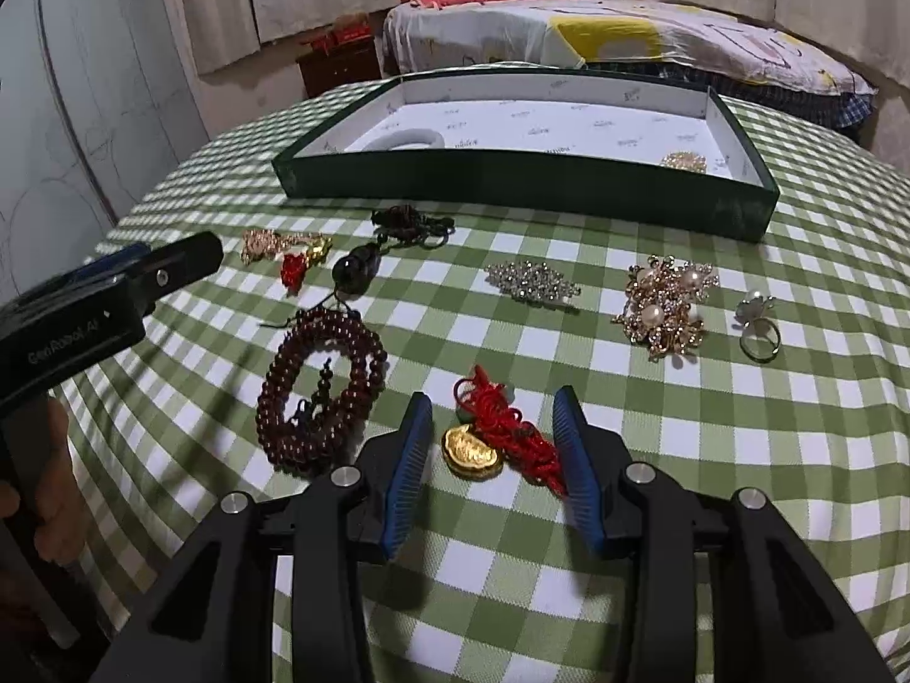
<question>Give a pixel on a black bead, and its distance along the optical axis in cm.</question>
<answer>[390, 235], 19.8 cm</answer>
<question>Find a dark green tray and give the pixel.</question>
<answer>[503, 185]</answer>
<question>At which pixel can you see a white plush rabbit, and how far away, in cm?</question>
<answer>I can't find the white plush rabbit in this picture.</answer>
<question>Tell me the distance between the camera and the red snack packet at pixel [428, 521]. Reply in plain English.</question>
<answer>The camera can't see the red snack packet from here.</answer>
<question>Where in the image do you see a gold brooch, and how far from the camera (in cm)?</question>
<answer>[684, 161], 20.5 cm</answer>
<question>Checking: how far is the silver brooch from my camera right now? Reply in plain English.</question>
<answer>16.6 cm from the camera.</answer>
